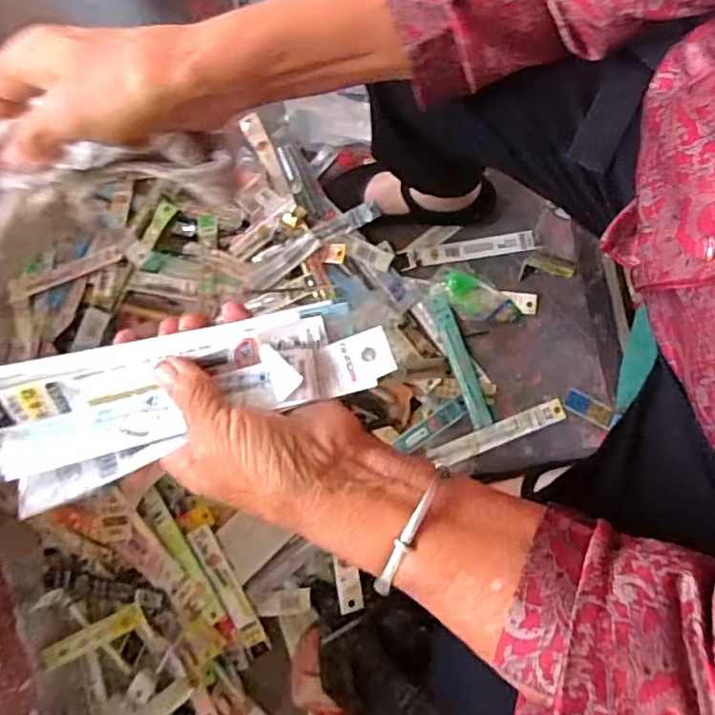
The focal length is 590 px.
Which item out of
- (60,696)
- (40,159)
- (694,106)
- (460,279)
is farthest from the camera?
(60,696)

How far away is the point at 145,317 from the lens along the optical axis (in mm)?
846

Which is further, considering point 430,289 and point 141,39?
point 430,289

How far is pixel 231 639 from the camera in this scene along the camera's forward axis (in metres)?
0.804

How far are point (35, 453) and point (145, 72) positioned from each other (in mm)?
185

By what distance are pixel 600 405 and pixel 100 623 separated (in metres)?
0.662

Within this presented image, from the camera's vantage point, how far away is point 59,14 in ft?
3.211

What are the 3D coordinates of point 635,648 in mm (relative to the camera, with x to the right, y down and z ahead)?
(115, 115, 246)

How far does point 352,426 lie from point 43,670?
739 mm

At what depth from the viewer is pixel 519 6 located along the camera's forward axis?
273 millimetres

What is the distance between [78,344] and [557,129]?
2.248ft

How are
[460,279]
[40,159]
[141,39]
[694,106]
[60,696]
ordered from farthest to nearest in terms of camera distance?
[60,696] > [460,279] > [40,159] > [141,39] > [694,106]

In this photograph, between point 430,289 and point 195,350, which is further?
point 430,289

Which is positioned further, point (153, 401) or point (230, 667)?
point (230, 667)

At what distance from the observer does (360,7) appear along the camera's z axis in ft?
0.872

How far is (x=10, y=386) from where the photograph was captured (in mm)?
315

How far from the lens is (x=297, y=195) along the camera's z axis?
2.606 feet

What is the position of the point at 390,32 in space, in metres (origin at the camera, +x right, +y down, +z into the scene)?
(0.017, -0.165, 0.276)

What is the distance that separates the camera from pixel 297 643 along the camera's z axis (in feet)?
2.583

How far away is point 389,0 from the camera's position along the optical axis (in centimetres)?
26.4

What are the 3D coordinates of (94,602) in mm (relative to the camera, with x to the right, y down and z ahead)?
(-299, 279, 850)

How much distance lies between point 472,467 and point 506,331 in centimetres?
17.4
